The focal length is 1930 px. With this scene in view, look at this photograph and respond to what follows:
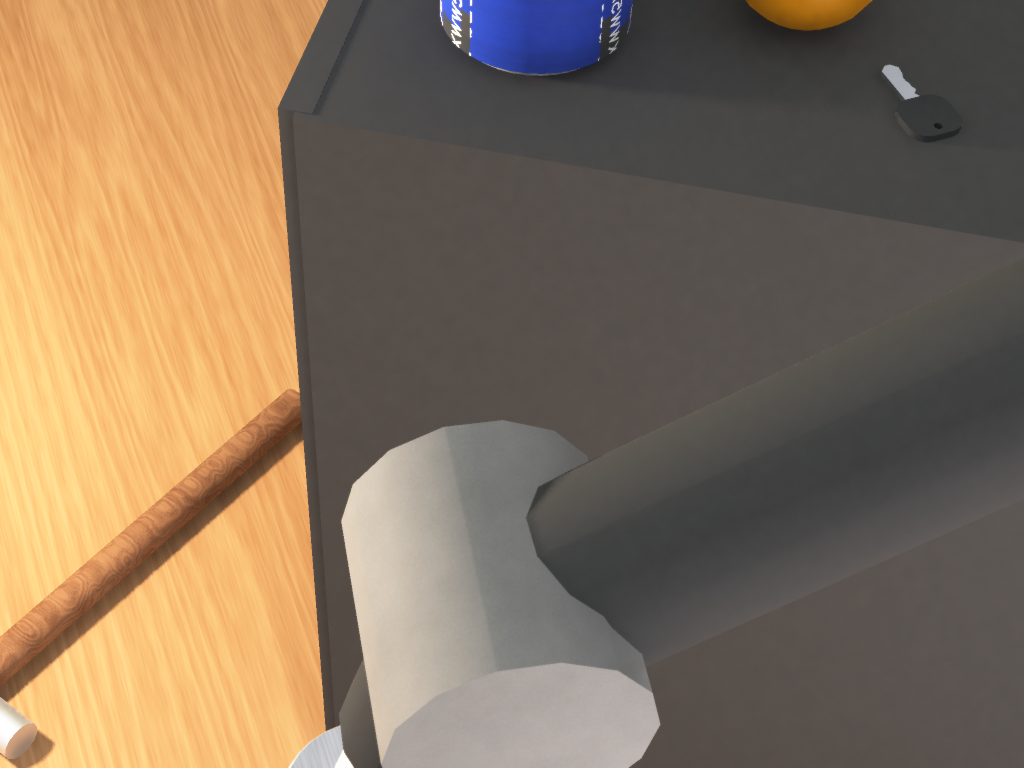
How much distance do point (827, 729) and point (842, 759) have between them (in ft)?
0.100

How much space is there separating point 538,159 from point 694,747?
1.472ft

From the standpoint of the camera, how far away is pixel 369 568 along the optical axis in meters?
0.598

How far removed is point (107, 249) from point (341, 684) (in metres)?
0.517

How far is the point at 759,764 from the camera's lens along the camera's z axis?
1.130 m

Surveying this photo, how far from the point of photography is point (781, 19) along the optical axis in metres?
0.864

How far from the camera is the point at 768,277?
0.842m

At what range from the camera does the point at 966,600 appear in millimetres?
976

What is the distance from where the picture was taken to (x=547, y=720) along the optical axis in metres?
0.573

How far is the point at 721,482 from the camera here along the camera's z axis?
563mm

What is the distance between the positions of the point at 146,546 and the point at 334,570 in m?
0.283

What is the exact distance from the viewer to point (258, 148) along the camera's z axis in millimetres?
1620

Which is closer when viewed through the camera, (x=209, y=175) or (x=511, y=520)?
(x=511, y=520)

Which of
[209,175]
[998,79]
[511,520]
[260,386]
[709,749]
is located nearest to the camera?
[511,520]

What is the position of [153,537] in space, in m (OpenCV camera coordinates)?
(-0.246, 0.105, 1.323)

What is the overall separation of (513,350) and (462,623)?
361mm

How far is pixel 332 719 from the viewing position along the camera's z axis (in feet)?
3.958

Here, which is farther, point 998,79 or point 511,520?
point 998,79

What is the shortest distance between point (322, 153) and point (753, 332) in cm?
20.8

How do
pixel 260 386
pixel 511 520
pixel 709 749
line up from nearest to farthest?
pixel 511 520 < pixel 709 749 < pixel 260 386

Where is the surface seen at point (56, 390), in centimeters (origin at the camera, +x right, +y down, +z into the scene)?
(-33.9, 0.5, 143.5)

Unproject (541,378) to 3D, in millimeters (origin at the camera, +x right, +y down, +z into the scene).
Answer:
(14, -3, 923)

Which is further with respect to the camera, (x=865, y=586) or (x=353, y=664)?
(x=353, y=664)
